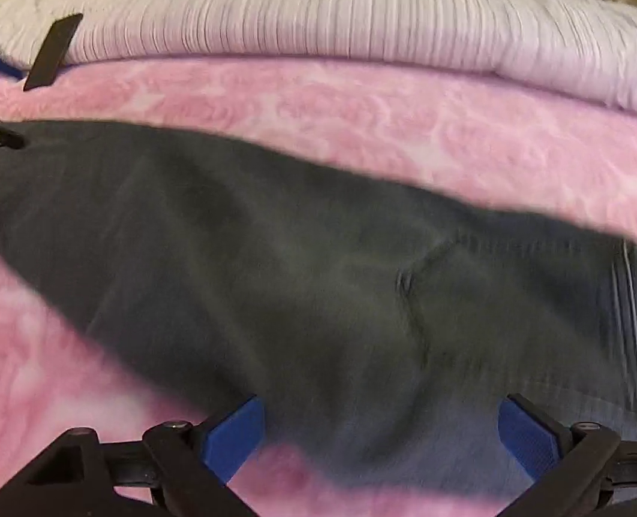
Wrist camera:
[request] Which is farther out, the pink blanket @ (442,110) or the surface at (161,279)? Answer in a sentence.
[reply] The pink blanket @ (442,110) is further away.
[request] please estimate depth for the surface at (328,353)
Round it. Tell me briefly.
[reply] Roughly 9 inches.
[request] Between the surface at (203,376) and the pale ribbed pillow @ (357,13), which is further from where the shot was taken? Tell me briefly.
[reply] the pale ribbed pillow @ (357,13)
[request] Please estimate how far the pink blanket @ (442,110) lies from the pale ribbed pillow @ (357,13). Round it. Tell me briefly.
[reply] 9 inches
